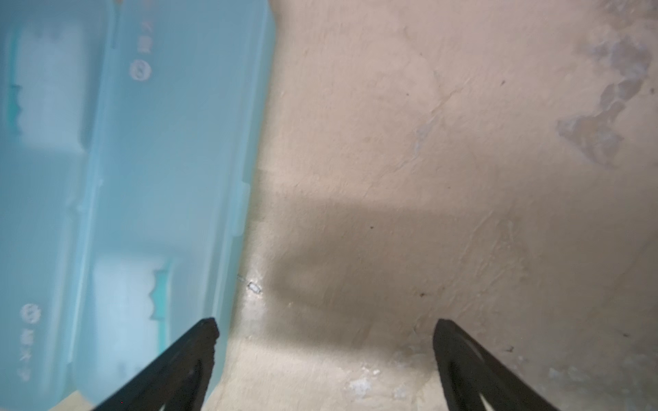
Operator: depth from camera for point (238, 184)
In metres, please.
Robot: 0.115
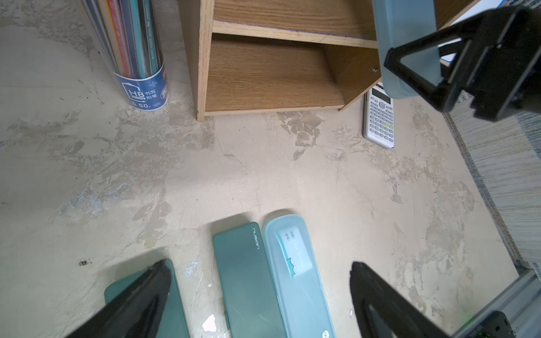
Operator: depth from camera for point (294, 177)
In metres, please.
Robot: 0.345
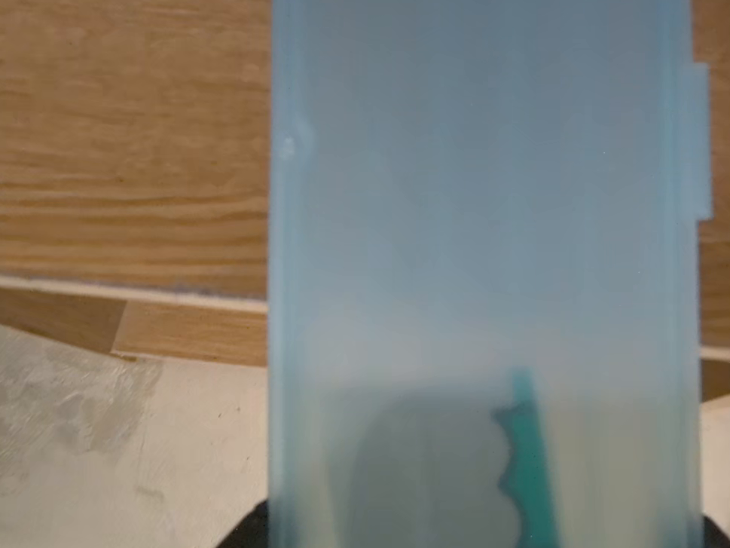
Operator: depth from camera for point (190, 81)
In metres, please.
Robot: 0.173
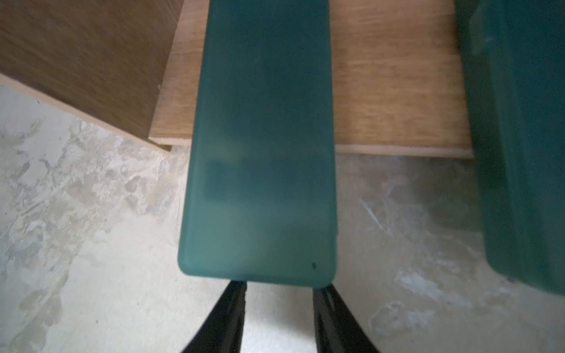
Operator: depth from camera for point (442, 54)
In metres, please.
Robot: 0.109
